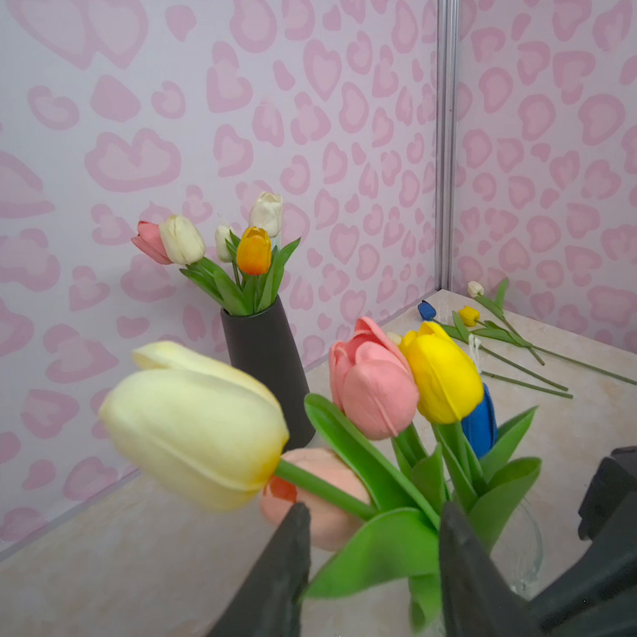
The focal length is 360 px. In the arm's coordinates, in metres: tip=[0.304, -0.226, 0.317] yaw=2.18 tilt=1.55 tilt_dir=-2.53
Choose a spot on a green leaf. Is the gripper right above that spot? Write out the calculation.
Green leaf: at (389, 551)
Where the gripper would land: below the picture
Error right in the picture ≈ 0.005 m
Error up in the picture ≈ 0.016 m
Picture right, in the arm's axes = (cos(yaw), sin(yaw)) = (cos(2.18), sin(2.18)) = (-0.572, 0.820)
Picture up, in the arm's axes = (-sin(yaw), cos(yaw)) = (-0.820, -0.572)
Move = error right × picture right + error up × picture up = 0.005 × (-0.572, 0.820) + 0.016 × (-0.820, -0.572) = (-0.016, -0.005) m
Target = tip + move = (0.304, -0.226) + (-0.016, -0.005) = (0.288, -0.231) m
Length of the move = √((-0.016)² + (-0.005)²) = 0.017 m
Lined up (within 0.02 m)? 0.017 < 0.02, so yes
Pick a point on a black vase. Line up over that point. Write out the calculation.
Black vase: at (258, 337)
Where the gripper would land: below the picture
Error right in the picture ≈ -0.135 m
Error up in the picture ≈ 0.304 m
Picture right, in the arm's axes = (cos(yaw), sin(yaw)) = (cos(2.18), sin(2.18)) = (-0.572, 0.820)
Picture up, in the arm's axes = (-sin(yaw), cos(yaw)) = (-0.820, -0.572)
Move = error right × picture right + error up × picture up = -0.135 × (-0.572, 0.820) + 0.304 × (-0.820, -0.572) = (-0.172, -0.285) m
Target = tip + move = (0.304, -0.226) + (-0.172, -0.285) = (0.132, -0.511) m
Length of the move = √((-0.172)² + (-0.285)²) = 0.333 m
Lined up before the move (within 0.02 m)? 0.333 ≥ 0.02, so no
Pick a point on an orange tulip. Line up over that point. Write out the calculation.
Orange tulip: at (255, 244)
Where the gripper would land: below the picture
Error right in the picture ≈ -0.101 m
Error up in the picture ≈ 0.259 m
Picture right, in the arm's axes = (cos(yaw), sin(yaw)) = (cos(2.18), sin(2.18)) = (-0.572, 0.820)
Picture up, in the arm's axes = (-sin(yaw), cos(yaw)) = (-0.820, -0.572)
Move = error right × picture right + error up × picture up = -0.101 × (-0.572, 0.820) + 0.259 × (-0.820, -0.572) = (-0.155, -0.231) m
Target = tip + move = (0.304, -0.226) + (-0.155, -0.231) = (0.149, -0.457) m
Length of the move = √((-0.155)² + (-0.231)²) = 0.278 m
Lined up before the move (within 0.02 m)? 0.278 ≥ 0.02, so no
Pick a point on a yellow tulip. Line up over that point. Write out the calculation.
Yellow tulip: at (446, 375)
Where the gripper would land: below the picture
Error right in the picture ≈ 0.035 m
Error up in the picture ≈ 0.068 m
Picture right, in the arm's axes = (cos(yaw), sin(yaw)) = (cos(2.18), sin(2.18)) = (-0.572, 0.820)
Picture up, in the arm's axes = (-sin(yaw), cos(yaw)) = (-0.820, -0.572)
Move = error right × picture right + error up × picture up = 0.035 × (-0.572, 0.820) + 0.068 × (-0.820, -0.572) = (-0.076, -0.010) m
Target = tip + move = (0.304, -0.226) + (-0.076, -0.010) = (0.228, -0.236) m
Length of the move = √((-0.076)² + (-0.010)²) = 0.077 m
Lined up before the move (within 0.02 m)? 0.077 ≥ 0.02, so no
